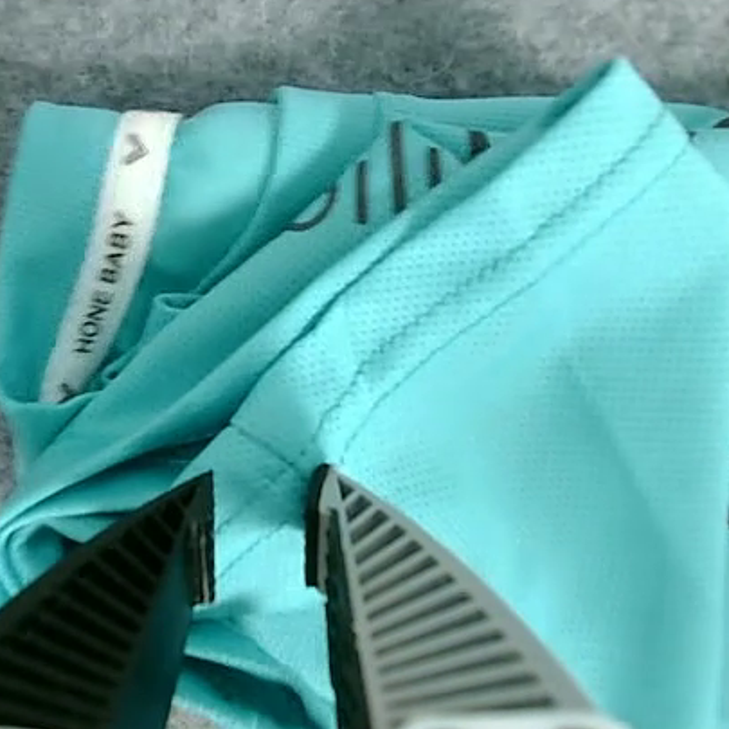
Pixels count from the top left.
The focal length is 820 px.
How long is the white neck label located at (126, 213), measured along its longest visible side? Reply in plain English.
The overall length of the white neck label located at (126, 213) works out to 0.052 m.
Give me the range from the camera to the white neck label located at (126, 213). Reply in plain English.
The camera depth at the white neck label located at (126, 213) is 0.135 m.
